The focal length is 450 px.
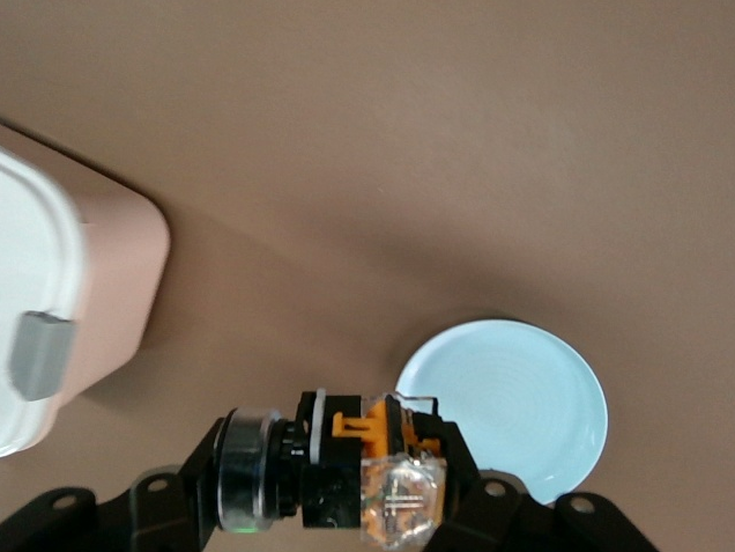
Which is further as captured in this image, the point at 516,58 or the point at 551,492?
the point at 551,492

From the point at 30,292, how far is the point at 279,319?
0.663 ft

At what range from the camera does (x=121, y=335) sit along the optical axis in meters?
0.42

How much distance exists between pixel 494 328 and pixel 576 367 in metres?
0.08

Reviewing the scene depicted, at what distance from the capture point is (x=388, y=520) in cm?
12.4

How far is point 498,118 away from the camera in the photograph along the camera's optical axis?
36.9 cm

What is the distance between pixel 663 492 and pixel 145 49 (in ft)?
2.06

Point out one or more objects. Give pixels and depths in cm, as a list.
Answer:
- orange switch (373, 468): 11.8 cm

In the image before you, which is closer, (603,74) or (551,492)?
(603,74)

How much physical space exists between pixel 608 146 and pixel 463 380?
0.23 meters

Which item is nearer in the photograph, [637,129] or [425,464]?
[425,464]

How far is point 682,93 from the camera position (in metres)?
0.34

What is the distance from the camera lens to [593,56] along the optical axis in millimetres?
346

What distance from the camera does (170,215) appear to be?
0.45 metres

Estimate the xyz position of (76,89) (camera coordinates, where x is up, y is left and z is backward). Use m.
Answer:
(0.186, 0.290, -0.445)

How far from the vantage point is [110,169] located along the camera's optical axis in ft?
1.49

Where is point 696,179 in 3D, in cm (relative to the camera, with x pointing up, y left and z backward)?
(7.5, -25.8, -34.7)

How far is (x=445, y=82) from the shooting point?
0.37m
